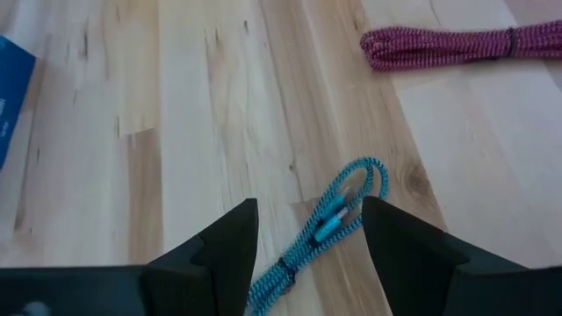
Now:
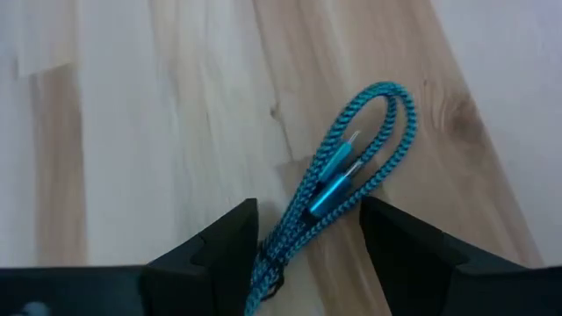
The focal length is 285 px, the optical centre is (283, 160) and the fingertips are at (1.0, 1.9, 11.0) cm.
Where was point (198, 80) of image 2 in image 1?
[241, 141]
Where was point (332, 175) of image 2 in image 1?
[328, 216]
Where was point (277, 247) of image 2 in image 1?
[292, 260]
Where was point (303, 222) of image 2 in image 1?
[309, 244]
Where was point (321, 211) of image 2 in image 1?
[322, 238]
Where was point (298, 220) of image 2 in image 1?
[305, 243]
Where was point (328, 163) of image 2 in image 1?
[329, 206]
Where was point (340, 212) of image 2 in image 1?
[335, 241]
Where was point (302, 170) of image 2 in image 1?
[309, 208]
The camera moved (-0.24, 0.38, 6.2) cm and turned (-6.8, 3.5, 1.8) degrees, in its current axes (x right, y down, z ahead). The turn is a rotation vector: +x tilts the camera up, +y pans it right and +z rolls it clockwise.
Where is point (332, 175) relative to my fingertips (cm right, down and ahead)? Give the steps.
Same point in image 1: (328, 216)
Lens distortion: small
Corrected for the turn = (328, 216) rotated by (6.8, -3.5, -1.8) degrees = (311, 180)
Disparity in x = 311 - 332 = -21 px
Pixels from centre = 311 - 283 = 28 px
Depth = (focal length × move right - pixels from centre × move ahead) / disparity = (285 × (-0.24) - 28 × 6.2) / (-21) = (-68.4 - 173.6) / (-21) = -242 / (-21) = 11.5 cm
Right of the camera = (x - centre x) × depth / focal length = (332 - 283) × 11.5 / 285 = 2.0 cm
Down from the camera = (y - centre y) × depth / focal length = (175 - 160) × 11.5 / 285 = 0.6 cm
From the fingertips = (right, down, depth) - fingertips = (2.0, 0.6, 11.5) - (1.0, 1.9, 11.0) = (1.0, -1.3, 0.5) cm
Would closing now pinch that exact spot? maybe
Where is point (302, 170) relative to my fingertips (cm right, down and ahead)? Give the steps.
Same point in image 1: (309, 208)
Lens distortion: small
Corrected for the turn = (309, 208) rotated by (6.8, -3.5, -1.8) degrees = (292, 173)
Disparity in x = 292 - 302 = -10 px
Pixels from centre = 292 - 283 = 9 px
Depth = (focal length × move right - pixels from centre × move ahead) / disparity = (285 × (-0.24) - 9 × 6.2) / (-10) = (-68.4 - 55.8) / (-10) = -124.2 / (-10) = 12.4 cm
Right of the camera = (x - centre x) × depth / focal length = (302 - 283) × 12.4 / 285 = 0.8 cm
Down from the camera = (y - centre y) × depth / focal length = (170 - 160) × 12.4 / 285 = 0.4 cm
From the fingertips = (right, down, depth) - fingertips = (0.8, 0.4, 12.4) - (1.0, 1.9, 11.0) = (-0.2, -1.5, 1.4) cm
Would closing now pinch that exact spot? no
